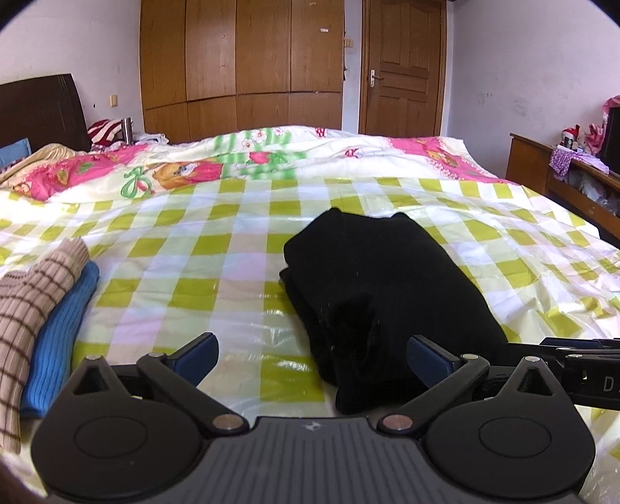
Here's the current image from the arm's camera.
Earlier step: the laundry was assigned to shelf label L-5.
Q1. Give the depth of the green-and-white checked sheet at (202, 287) relative to the camera. No need to be exact.
A1. Along the camera's viewing axis, the green-and-white checked sheet at (202, 287) is 33 centimeters out.

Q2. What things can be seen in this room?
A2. Bed, checked sheet, dark cloth, folded fabrics, quilt, cupboards, door, side furniture

Q3. is the pink cartoon quilt at (194, 171) behind point (183, 475) depth-wise
A3. yes

Q4. Find the real distance, not the image one, between point (426, 152) and point (400, 92). No need to be exact.
A4. Between point (426, 152) and point (400, 92), the distance is 213 centimeters.

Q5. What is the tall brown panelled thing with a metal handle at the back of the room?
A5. It is a door.

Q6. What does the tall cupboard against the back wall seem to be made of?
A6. Wood

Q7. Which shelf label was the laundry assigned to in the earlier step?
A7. The laundry was assigned to shelf label L-5.

